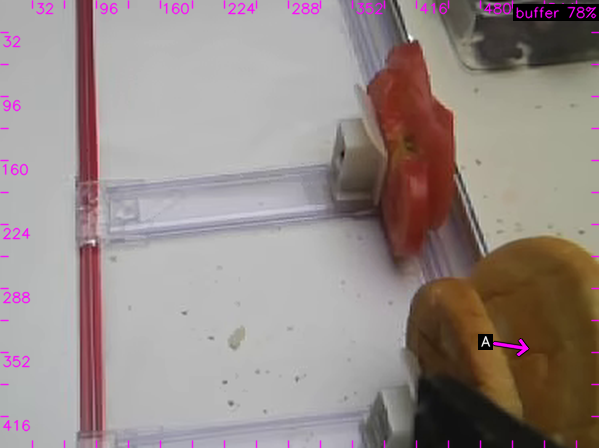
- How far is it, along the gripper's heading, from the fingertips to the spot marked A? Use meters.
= 0.150
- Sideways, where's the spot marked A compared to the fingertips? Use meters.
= right 0.122
